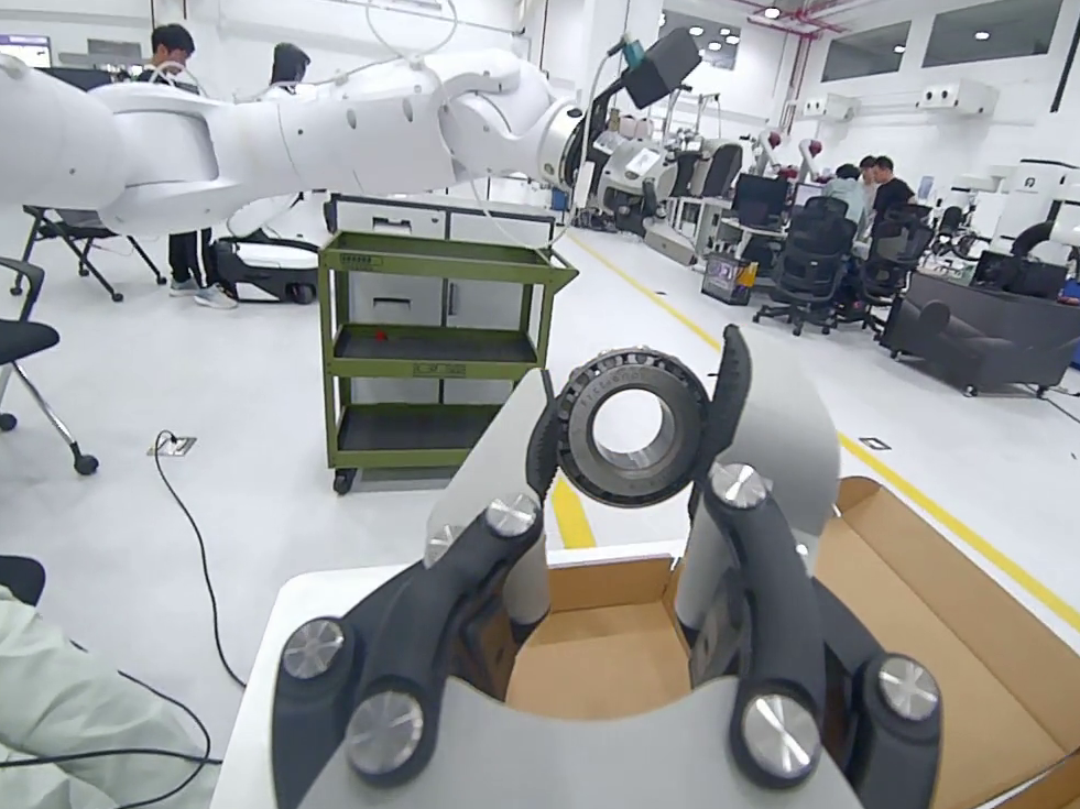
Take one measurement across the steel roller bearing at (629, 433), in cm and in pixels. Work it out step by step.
Real span ~ 3.6 cm
Edges: (619, 505), (641, 349)
Span in the image = sqrt((641 - 619)**2 + (505 - 349)**2) = 158 px
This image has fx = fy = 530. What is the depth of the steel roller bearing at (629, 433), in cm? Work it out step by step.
Distance = focal length * real span / span in the image = 530 * 3.6 / 158 = 12.1 cm
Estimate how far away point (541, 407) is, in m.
0.11
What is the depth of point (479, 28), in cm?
619.9
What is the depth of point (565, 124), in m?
0.47
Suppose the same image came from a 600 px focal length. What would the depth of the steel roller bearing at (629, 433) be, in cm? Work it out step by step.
Distance = focal length * real span / span in the image = 600 * 3.6 / 158 = 13.7 cm
